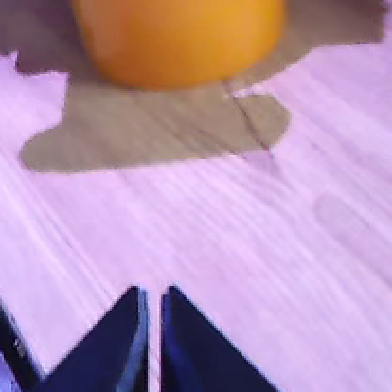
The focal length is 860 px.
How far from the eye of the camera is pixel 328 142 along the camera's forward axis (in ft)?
0.965

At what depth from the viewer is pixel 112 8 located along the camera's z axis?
307mm

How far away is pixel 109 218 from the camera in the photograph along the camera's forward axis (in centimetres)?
28.4

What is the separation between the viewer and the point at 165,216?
28.1 cm

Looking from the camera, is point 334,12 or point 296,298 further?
point 334,12

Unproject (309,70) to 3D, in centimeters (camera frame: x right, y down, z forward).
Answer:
(4.3, -4.7, 32.4)

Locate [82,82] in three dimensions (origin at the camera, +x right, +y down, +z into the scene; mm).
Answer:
(-46, -46, 342)

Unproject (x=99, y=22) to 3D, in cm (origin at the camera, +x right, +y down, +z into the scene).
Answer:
(-3.6, -6.5, 31.7)

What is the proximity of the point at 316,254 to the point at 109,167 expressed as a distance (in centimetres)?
8.3

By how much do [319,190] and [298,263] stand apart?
0.102 ft

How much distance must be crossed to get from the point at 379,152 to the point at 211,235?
2.50 inches

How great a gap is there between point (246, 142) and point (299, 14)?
81 millimetres

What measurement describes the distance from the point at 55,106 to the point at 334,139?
0.358 feet

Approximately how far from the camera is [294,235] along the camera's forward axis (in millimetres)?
266

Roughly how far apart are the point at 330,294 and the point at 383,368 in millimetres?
27

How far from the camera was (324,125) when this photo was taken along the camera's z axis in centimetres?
30.1

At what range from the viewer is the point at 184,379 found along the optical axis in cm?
10.2

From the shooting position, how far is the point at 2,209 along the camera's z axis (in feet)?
0.971

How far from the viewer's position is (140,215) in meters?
0.283
